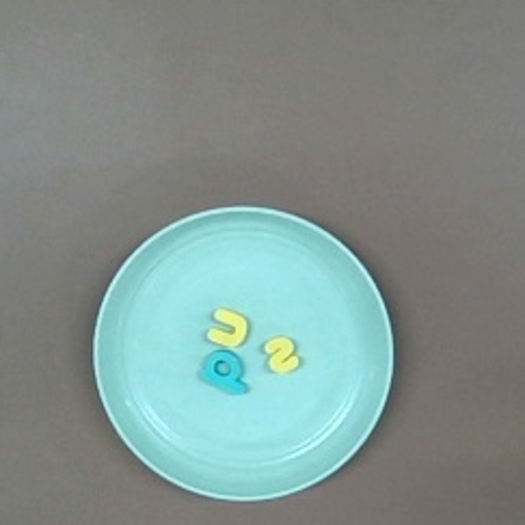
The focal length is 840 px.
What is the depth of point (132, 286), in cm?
55.4
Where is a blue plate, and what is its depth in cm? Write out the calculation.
Pixel: (238, 422)
Edges: (93, 354), (392, 354)
Size in the image = 392 − 93 = 299 px
Actual size ≈ 19.8 cm
Distance from the camera = focal length × actual size ÷ size in the image = 840 × 19.8 ÷ 299 = 55.6 cm
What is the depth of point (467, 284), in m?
0.570
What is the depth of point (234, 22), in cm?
53.8
